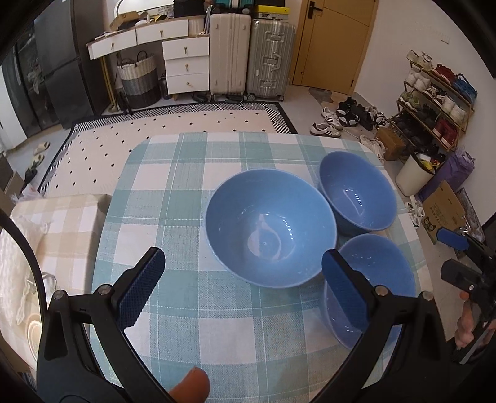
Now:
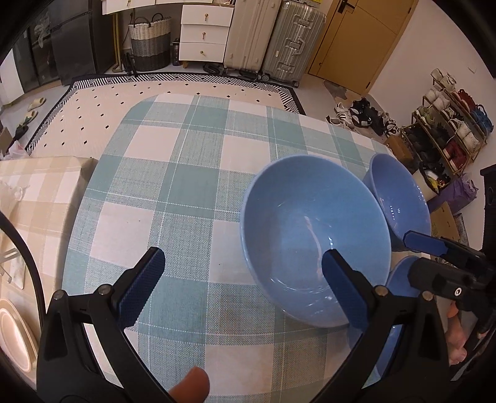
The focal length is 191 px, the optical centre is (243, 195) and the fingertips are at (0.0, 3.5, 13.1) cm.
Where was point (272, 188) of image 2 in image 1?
[232, 197]
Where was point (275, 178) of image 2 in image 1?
[232, 190]
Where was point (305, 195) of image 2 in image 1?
[265, 199]
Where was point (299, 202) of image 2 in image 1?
[261, 205]
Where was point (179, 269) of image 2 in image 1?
[177, 263]
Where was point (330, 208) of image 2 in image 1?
[285, 206]
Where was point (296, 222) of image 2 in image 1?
[261, 221]
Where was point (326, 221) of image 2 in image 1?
[285, 216]
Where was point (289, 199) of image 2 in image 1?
[253, 203]
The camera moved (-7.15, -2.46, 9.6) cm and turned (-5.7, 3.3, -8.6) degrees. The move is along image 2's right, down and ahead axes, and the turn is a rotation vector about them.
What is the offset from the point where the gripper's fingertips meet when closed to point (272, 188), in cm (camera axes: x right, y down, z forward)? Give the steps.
In image 1: (232, 197)
Lens distortion: small
Corrected for the turn = (232, 197) rotated by (5.7, -3.3, 8.6) degrees = (222, 175)
Parallax in x = 222 − 272 = -50 px
Pixels from centre = 222 − 243 = -21 px
Depth = (focal length × move right − pixels from centre × move ahead) / parallax = (191 × (-7.15) − (-21) × 9.6) / (-50) = (-1365.65 − (-201.6)) / (-50) = -1164.05 / (-50) = 23.3 cm
Right of the camera = (x − centre x) × depth / focal length = (272 − 243) × 23.3 / 191 = 3.5 cm
Down from the camera = (y − centre y) × depth / focal length = (188 − 195) × 23.3 / 191 = -0.9 cm
From the fingertips = (right, down, depth) − fingertips = (3.5, -0.9, 23.3) − (0.0, 3.5, 13.1) = (3.5, -4.4, 10.2) cm
Would the fingertips close on that exact spot? no
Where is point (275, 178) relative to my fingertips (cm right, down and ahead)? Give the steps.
In image 1: (232, 190)
Lens distortion: small
Corrected for the turn = (232, 190) rotated by (5.7, -3.3, 8.6) degrees = (223, 168)
Parallax in x = 223 − 275 = -52 px
Pixels from centre = 223 − 243 = -20 px
Depth = (focal length × move right − pixels from centre × move ahead) / parallax = (191 × (-7.15) − (-20) × 9.6) / (-52) = (-1365.65 − (-192)) / (-52) = -1173.65 / (-52) = 22.6 cm
Right of the camera = (x − centre x) × depth / focal length = (275 − 243) × 22.6 / 191 = 3.8 cm
Down from the camera = (y − centre y) × depth / focal length = (178 − 195) × 22.6 / 191 = -2.0 cm
From the fingertips = (right, down, depth) − fingertips = (3.8, -2.0, 22.6) − (0.0, 3.5, 13.1) = (3.8, -5.5, 9.5) cm
Would the fingertips close on that exact spot? no
